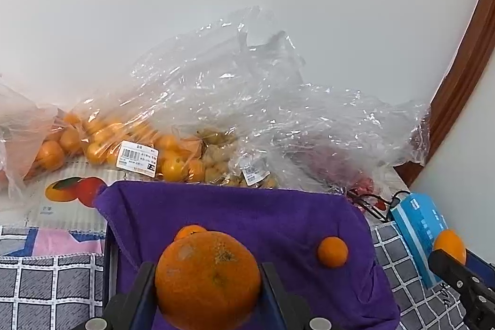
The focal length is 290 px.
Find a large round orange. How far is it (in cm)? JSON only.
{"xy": [207, 284], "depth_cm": 9.5}
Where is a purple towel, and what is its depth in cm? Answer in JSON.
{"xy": [259, 209], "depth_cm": 36.8}
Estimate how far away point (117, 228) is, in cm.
28.3
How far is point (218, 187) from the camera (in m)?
0.351
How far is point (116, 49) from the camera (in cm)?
35.0
